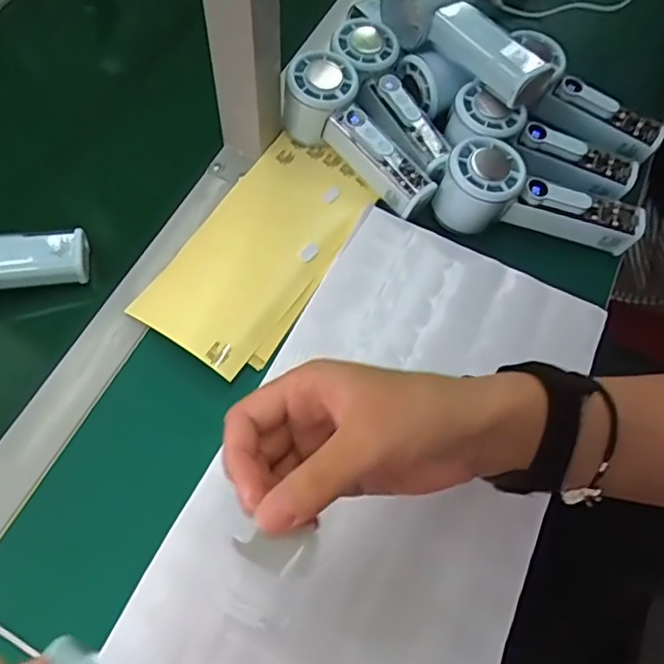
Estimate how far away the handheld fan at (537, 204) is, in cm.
44.0
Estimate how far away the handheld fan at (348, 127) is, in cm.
47.2
